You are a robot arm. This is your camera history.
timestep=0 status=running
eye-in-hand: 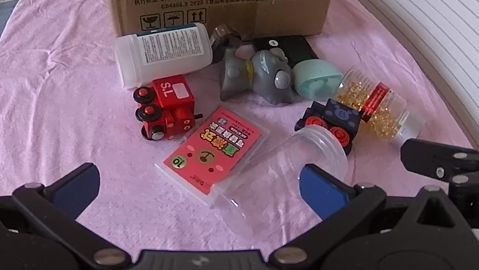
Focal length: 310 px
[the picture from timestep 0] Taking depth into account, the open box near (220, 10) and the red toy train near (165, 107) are 13 centimeters apart.
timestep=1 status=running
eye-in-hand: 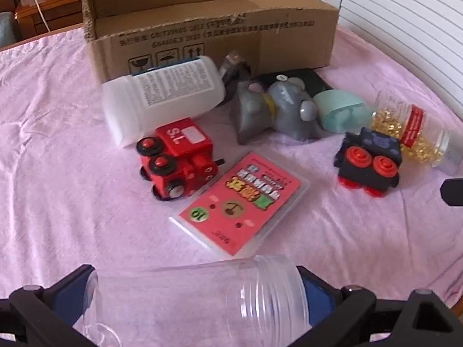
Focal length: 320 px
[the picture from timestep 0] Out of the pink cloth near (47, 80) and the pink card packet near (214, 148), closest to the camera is the pink card packet.
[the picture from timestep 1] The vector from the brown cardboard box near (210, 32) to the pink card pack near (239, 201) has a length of 15 centimeters.
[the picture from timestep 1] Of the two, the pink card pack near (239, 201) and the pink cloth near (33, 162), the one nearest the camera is the pink card pack.
